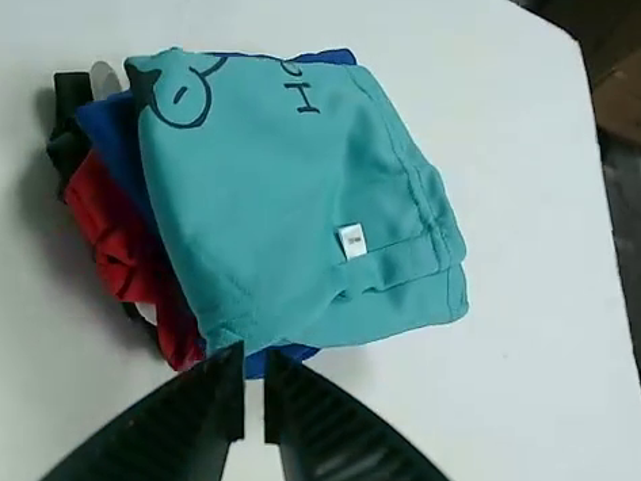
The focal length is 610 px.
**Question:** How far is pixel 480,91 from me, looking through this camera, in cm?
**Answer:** It's about 50.6 cm away.

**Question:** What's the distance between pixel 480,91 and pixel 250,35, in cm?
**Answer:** Best guess: 20.1 cm.

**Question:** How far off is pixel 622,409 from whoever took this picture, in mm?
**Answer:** The camera is 449 mm from pixel 622,409.

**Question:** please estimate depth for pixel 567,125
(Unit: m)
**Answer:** Maybe 0.548 m.

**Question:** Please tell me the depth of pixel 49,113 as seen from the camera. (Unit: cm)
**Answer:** About 31.7 cm from the camera.

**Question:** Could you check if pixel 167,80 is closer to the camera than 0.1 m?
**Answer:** No

